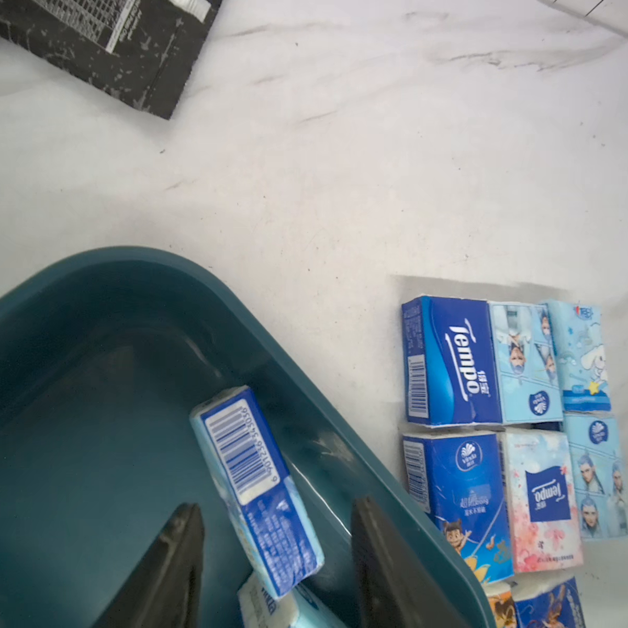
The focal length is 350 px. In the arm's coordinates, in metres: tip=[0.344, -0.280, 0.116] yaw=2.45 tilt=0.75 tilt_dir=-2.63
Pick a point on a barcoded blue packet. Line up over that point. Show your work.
Barcoded blue packet: pixel (254, 478)
Going straight down, the gripper lands at: (225, 475)
Gap right in the image ≈ 0.012 m
Gap up in the image ≈ -0.002 m
Image right, in the arm's axes = (cos(yaw), sin(yaw)) = (cos(2.45), sin(2.45)) = (-0.770, 0.638)
Image up, in the arm's axes = (-sin(yaw), cos(yaw)) = (-0.638, -0.770)
Move = gap right · image right + gap up · image up = 0.012 · (-0.770, 0.638) + (-0.002) · (-0.638, -0.770) = (-0.008, 0.009) m
Goal = tip + move = (0.344, -0.280) + (-0.008, 0.009) = (0.336, -0.271) m
Distance to move = √((-0.008)² + 0.009²) = 0.012 m
Lined up to begin with (within 0.02 m)? 0.012 < 0.02, so yes
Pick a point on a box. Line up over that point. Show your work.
Box: pixel (127, 255)
Going straight down, the gripper lands at: (225, 475)
Gap right in the image ≈ -0.043 m
Gap up in the image ≈ 0.076 m
Image right, in the arm's axes = (cos(yaw), sin(yaw)) = (cos(2.45), sin(2.45)) = (-0.770, 0.638)
Image up, in the arm's axes = (-sin(yaw), cos(yaw)) = (-0.638, -0.770)
Move = gap right · image right + gap up · image up = -0.043 · (-0.770, 0.638) + 0.076 · (-0.638, -0.770) = (-0.015, -0.086) m
Goal = tip + move = (0.344, -0.280) + (-0.015, -0.086) = (0.329, -0.366) m
Distance to move = √((-0.015)² + (-0.086)²) = 0.087 m
Lined up to begin with (within 0.02 m)? 0.087 ≥ 0.02, so no
